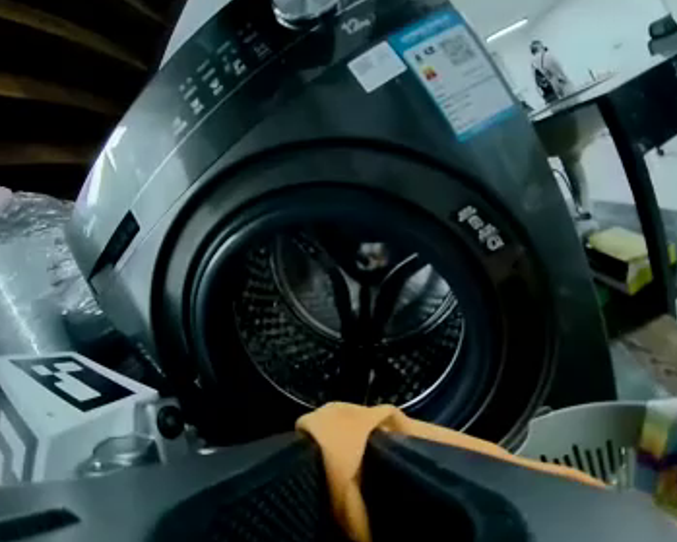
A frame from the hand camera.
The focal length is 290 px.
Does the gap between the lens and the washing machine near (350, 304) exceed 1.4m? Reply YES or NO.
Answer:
NO
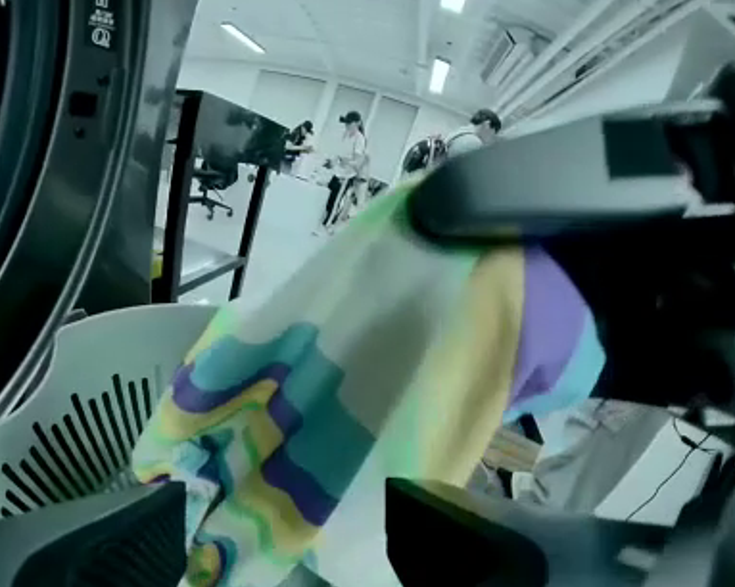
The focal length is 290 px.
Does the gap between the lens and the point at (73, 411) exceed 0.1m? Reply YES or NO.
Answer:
YES
